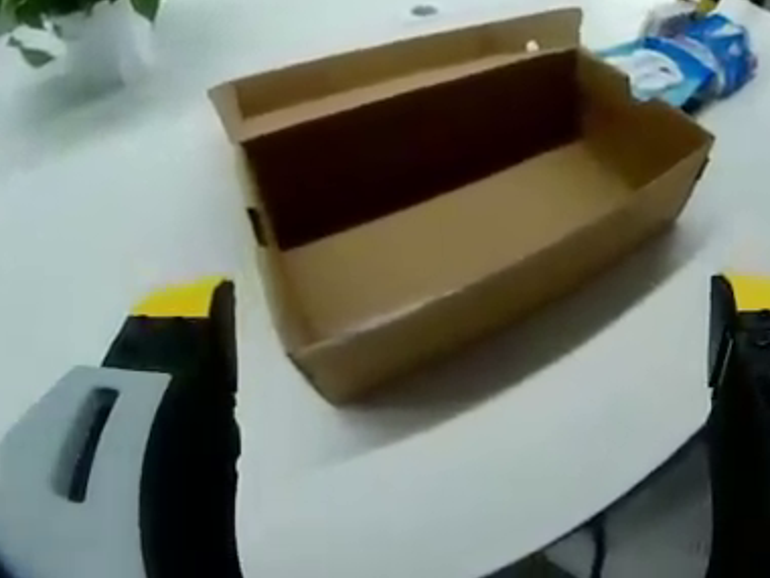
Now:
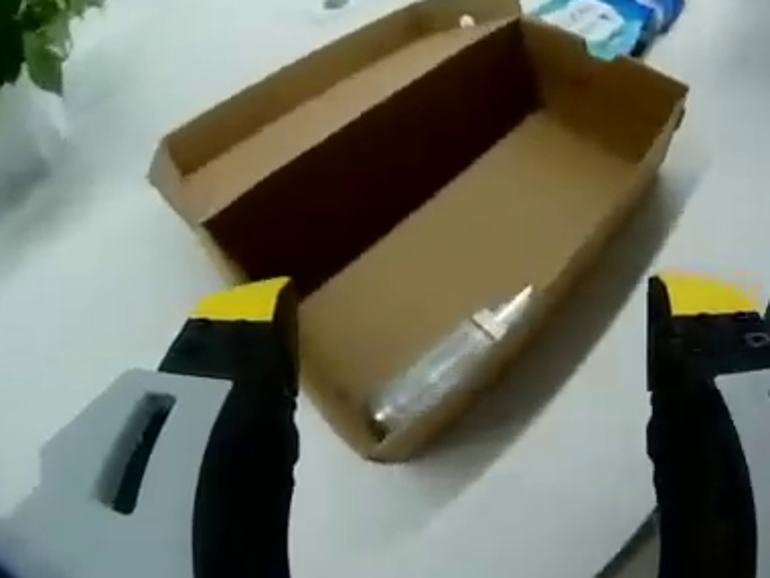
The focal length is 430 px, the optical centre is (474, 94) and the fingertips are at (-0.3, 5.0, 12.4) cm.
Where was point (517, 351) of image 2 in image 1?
[487, 331]
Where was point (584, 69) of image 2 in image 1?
[620, 105]
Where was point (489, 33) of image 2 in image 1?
[544, 55]
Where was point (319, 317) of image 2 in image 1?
[309, 260]
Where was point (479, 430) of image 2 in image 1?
[434, 398]
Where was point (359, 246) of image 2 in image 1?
[374, 213]
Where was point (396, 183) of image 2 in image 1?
[424, 167]
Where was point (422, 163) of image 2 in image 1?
[455, 157]
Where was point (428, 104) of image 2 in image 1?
[476, 106]
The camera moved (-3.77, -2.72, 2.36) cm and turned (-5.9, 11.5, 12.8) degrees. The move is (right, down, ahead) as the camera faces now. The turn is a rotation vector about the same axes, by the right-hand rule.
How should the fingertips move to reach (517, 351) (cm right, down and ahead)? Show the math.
In image 1: (487, 331)
Lens distortion: noticeable, but triangulation still works here
With the camera's turn undone = (487, 331) rotated by (5.9, -11.5, -12.8) degrees = (448, 278)
Shift in y = 278 - 351 = -73 px
Pixels from centre = 278 - 94 = 184 px
Depth = (focal length * move down - pixels from centre * move ahead) / shift = (430 * (-2.72) - 184 * 2.36) / (-73) = (-1169.6 - 434.24) / (-73) = -1603.84 / (-73) = 22.0 cm
Right of the camera: about 2.6 cm
Down from the camera: about 15.2 cm
From the fingertips = (right, down, depth) - fingertips = (2.6, 15.2, 22.0) - (-0.3, 5.0, 12.4) = (2.9, 10.2, 9.6) cm
If I closed now, would that point be between the fingertips? no
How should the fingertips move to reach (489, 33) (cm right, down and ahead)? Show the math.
In image 1: (544, 55)
Lens distortion: small
With the camera's turn undone = (544, 55) rotated by (5.9, -11.5, -12.8) degrees = (443, 6)
Shift in x = 443 - 489 = -46 px
Pixels from centre = 443 - 474 = -31 px
Depth = (focal length * move right - pixels from centre * move ahead) / shift = (430 * (-3.77) - (-31) * 2.36) / (-46) = (-1621.1 - (-73.16)) / (-46) = -1547.94 / (-46) = 33.7 cm
Right of the camera = (x - centre x) * depth / focal length = (489 - 474) * 33.7 / 430 = 1.2 cm
Down from the camera = (y - centre y) * depth / focal length = (33 - 94) * 33.7 / 430 = -4.8 cm
From the fingertips = (right, down, depth) - fingertips = (1.2, -4.8, 33.7) - (-0.3, 5.0, 12.4) = (1.5, -9.8, 21.3) cm
If I closed now, would that point be between the fingertips? no
